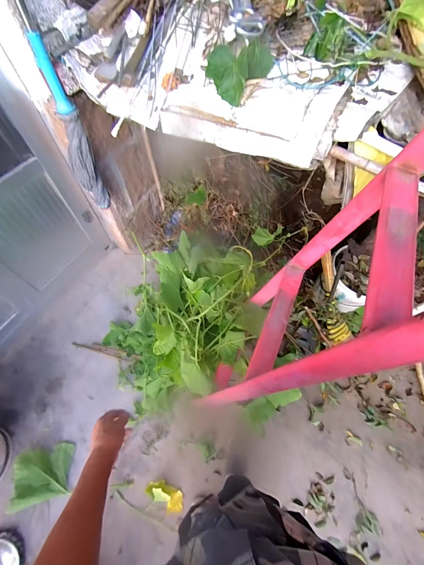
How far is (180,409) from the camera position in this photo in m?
1.328

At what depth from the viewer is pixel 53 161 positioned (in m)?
1.082

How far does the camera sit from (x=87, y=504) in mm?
412

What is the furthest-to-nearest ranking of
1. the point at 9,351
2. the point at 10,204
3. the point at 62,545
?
the point at 9,351 > the point at 10,204 > the point at 62,545

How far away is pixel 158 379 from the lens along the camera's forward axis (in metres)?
1.205

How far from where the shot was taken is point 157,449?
1253 millimetres

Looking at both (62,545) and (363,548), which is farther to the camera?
(363,548)

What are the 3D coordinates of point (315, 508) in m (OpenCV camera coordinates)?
(0.443, 0.968, 1.123)

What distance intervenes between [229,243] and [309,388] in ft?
2.770

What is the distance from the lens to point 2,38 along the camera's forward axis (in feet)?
2.606

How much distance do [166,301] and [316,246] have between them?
0.655m

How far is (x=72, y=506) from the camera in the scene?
40.3 centimetres

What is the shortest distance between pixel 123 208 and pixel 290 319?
109.8 centimetres

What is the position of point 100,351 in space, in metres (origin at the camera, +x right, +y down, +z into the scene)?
(-0.580, 0.357, 1.361)

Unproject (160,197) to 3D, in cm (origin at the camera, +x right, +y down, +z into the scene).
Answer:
(-30.6, -50.5, 154.7)

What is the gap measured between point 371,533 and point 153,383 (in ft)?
3.608

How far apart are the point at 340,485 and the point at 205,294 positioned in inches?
41.25

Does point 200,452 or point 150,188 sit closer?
point 200,452

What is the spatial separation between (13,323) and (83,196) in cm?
72.9

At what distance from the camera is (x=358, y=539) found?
1.072 metres

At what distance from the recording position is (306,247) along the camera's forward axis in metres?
0.780

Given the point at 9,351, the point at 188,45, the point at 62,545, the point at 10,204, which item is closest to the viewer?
the point at 62,545
